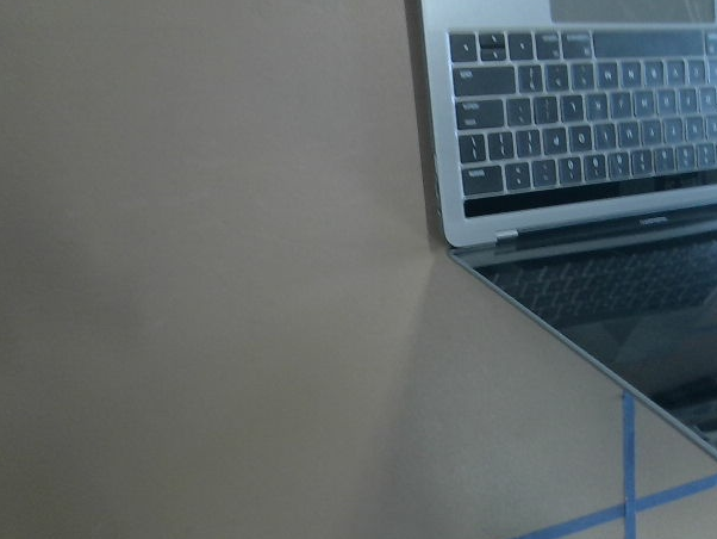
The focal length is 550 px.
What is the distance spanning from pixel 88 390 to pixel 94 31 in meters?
0.168

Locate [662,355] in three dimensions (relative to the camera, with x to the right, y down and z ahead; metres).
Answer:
(0.120, 0.034, 0.218)

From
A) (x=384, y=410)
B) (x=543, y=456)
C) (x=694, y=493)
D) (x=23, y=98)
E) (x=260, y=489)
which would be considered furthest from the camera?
(x=694, y=493)

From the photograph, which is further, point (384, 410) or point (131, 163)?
point (384, 410)

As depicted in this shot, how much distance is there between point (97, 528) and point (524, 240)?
0.906 feet

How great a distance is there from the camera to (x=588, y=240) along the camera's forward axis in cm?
33.3

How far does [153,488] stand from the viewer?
0.910 feet

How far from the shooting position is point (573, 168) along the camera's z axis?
341 mm

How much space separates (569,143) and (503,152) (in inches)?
1.90

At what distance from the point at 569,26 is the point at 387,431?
10.39 inches

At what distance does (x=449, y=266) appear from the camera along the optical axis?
0.327m

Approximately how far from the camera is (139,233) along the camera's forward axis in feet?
0.880

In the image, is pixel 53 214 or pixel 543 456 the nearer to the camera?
pixel 53 214

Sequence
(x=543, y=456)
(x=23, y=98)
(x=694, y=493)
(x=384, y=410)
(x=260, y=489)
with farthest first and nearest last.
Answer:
(x=694, y=493), (x=543, y=456), (x=384, y=410), (x=260, y=489), (x=23, y=98)

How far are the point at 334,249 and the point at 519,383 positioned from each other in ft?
0.489

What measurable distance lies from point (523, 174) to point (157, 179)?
204mm

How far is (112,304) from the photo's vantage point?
0.266 m

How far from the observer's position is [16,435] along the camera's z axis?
255mm

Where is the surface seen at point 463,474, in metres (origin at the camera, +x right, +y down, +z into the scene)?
(0.065, 0.126, 0.338)

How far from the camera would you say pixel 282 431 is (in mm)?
298

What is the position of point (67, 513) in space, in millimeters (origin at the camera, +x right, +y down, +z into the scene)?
(-141, 118, 265)

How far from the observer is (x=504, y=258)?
0.308m

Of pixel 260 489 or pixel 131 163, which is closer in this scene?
pixel 131 163
